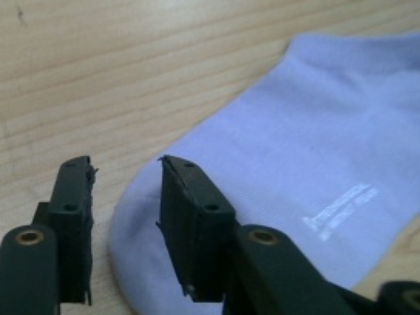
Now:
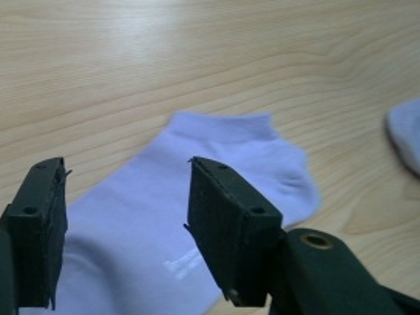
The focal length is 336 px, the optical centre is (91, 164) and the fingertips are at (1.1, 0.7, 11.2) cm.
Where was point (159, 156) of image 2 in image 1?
[280, 89]
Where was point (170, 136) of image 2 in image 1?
[297, 64]
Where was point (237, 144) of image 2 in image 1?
[384, 73]
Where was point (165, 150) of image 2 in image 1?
[290, 81]
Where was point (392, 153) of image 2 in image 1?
out of view
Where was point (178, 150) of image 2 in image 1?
[305, 81]
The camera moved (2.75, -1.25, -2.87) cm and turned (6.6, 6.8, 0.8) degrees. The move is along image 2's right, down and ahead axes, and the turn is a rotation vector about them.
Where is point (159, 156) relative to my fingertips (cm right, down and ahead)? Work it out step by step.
In image 1: (280, 89)
Lens distortion: small
Without the rotation = (280, 89) rotated by (-6.6, -6.8, -0.8) degrees = (227, 130)
Parallax in x = 227 - 159 = 68 px
Pixels from centre = 227 - 91 = 136 px
Depth = (focal length * move right - pixels from centre * move ahead) / parallax = (336 * 2.75 - 136 * (-2.87)) / 68 = (924 - (-390.32)) / 68 = 1314.32 / 68 = 19.3 cm
Right of the camera = (x - centre x) * depth / focal length = (159 - 91) * 19.3 / 336 = 3.9 cm
Down from the camera = (y - centre y) * depth / focal length = (156 - 164) * 19.3 / 336 = -0.5 cm
Offset = (right, down, depth) - fingertips = (3.9, -0.5, 19.3) - (1.1, 0.7, 11.2) = (2.8, -1.2, 8.1) cm
Would the fingertips close on that exact spot? no
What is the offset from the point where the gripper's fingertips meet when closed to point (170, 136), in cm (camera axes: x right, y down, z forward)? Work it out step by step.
In image 1: (297, 64)
Lens distortion: small
Without the rotation = (297, 64) rotated by (-6.6, -6.8, -0.8) degrees = (240, 107)
Parallax in x = 240 - 170 = 70 px
Pixels from centre = 240 - 91 = 149 px
Depth = (focal length * move right - pixels from centre * move ahead) / parallax = (336 * 2.75 - 149 * (-2.87)) / 70 = (924 - (-427.63)) / 70 = 1351.63 / 70 = 19.3 cm
Right of the camera = (x - centre x) * depth / focal length = (170 - 91) * 19.3 / 336 = 4.5 cm
Down from the camera = (y - centre y) * depth / focal length = (136 - 164) * 19.3 / 336 = -1.6 cm
Offset = (right, down, depth) - fingertips = (4.5, -1.6, 19.3) - (1.1, 0.7, 11.2) = (3.4, -2.3, 8.1) cm
Would the fingertips close on that exact spot? no
